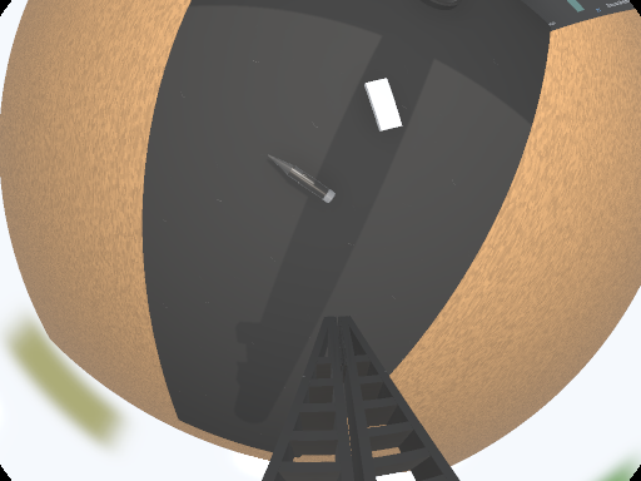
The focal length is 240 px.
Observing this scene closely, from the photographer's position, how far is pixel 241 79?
305mm

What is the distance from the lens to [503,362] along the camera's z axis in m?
1.503

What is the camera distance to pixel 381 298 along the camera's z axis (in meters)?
0.445

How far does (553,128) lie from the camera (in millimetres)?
792

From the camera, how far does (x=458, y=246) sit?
1.284 feet

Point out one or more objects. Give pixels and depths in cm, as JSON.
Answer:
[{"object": "block", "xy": [383, 104], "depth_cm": 29.7}, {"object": "marker", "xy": [304, 179], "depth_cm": 34.7}]

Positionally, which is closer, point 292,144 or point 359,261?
point 292,144

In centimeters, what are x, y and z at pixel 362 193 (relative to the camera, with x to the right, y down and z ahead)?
(6.5, -7.3, 36.9)

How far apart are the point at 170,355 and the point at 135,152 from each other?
1098 millimetres

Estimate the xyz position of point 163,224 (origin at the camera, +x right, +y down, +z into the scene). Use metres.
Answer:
(-0.312, -0.031, 0.414)

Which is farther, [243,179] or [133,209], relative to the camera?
[133,209]

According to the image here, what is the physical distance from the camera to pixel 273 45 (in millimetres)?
281

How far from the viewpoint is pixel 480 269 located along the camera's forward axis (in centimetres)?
116.2

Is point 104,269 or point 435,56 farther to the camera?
point 104,269

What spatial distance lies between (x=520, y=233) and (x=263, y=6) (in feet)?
4.925

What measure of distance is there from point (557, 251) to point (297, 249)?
1750 millimetres

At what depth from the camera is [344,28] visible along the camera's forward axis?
0.264 metres

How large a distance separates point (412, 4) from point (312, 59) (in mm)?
196
